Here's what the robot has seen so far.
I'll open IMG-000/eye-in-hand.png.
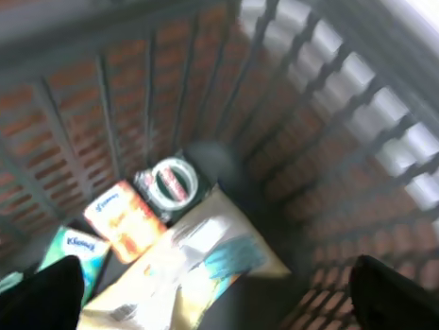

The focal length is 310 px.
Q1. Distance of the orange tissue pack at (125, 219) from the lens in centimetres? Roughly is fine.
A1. I'd estimate 33 centimetres.

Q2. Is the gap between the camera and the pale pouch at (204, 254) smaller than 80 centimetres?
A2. Yes.

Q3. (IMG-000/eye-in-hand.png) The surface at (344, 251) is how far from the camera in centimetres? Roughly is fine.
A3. Estimated at 33 centimetres.

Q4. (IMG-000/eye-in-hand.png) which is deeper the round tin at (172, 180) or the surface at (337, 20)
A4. The round tin at (172, 180) is the farther one.

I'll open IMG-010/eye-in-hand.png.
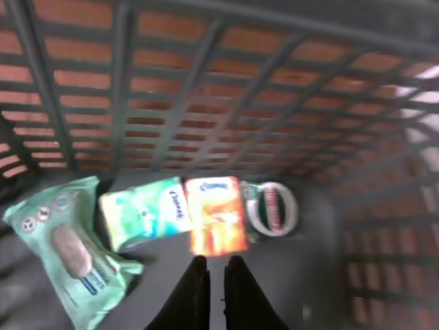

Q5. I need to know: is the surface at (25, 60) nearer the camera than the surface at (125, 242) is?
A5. Yes.

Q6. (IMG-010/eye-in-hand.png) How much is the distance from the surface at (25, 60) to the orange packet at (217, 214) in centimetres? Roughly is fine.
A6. roughly 20 centimetres

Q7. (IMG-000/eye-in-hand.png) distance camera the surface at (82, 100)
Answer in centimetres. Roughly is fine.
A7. Somewhere near 20 centimetres.

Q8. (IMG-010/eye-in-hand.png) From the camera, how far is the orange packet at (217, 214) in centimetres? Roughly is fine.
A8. 29 centimetres, roughly.

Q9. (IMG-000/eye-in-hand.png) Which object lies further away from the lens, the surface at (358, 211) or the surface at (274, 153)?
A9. Looks like the surface at (274, 153).

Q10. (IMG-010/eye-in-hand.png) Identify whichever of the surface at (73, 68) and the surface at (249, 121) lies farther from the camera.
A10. That's the surface at (249, 121).

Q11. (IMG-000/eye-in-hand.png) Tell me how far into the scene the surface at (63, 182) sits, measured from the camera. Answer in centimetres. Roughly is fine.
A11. It's about 26 centimetres away.

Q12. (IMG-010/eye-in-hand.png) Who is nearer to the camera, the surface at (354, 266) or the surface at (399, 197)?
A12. Looks like the surface at (399, 197).

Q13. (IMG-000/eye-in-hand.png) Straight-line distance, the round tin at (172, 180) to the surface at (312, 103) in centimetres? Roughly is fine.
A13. That's roughly 18 centimetres.

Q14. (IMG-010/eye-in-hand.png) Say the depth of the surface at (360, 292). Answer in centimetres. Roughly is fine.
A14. About 33 centimetres from the camera.

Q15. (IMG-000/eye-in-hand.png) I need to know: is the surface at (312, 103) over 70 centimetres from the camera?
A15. No.

